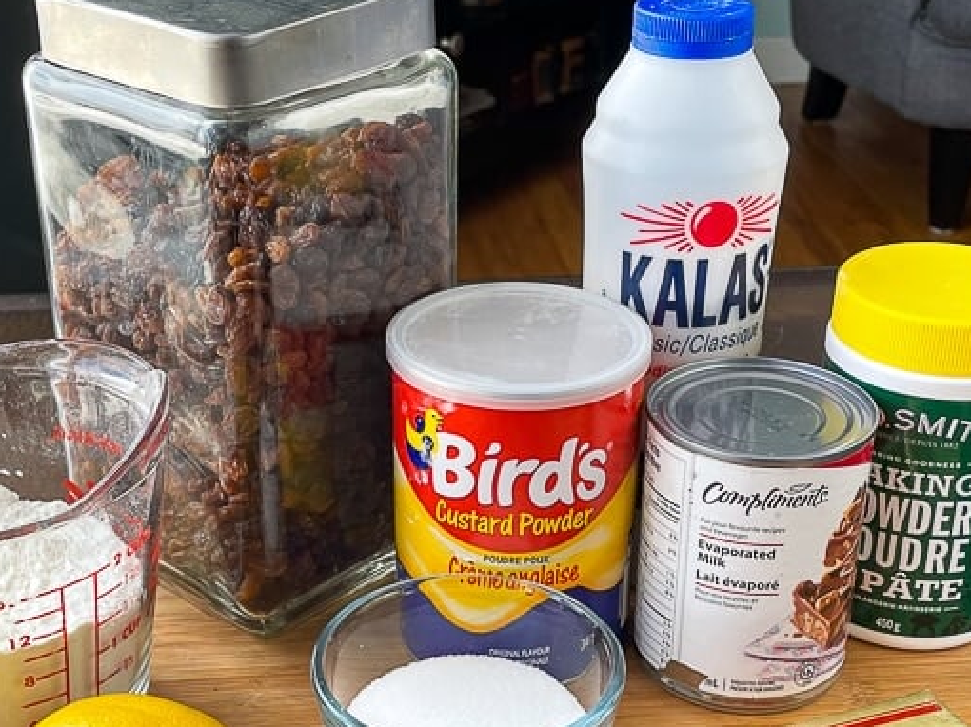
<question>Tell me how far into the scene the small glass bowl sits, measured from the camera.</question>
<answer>686 mm</answer>
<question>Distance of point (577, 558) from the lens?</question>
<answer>724 mm</answer>
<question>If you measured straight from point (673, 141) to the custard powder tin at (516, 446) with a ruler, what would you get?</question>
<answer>107 mm</answer>
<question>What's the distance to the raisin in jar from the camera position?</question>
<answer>704 mm</answer>
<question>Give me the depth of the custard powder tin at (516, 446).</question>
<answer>695 mm</answer>
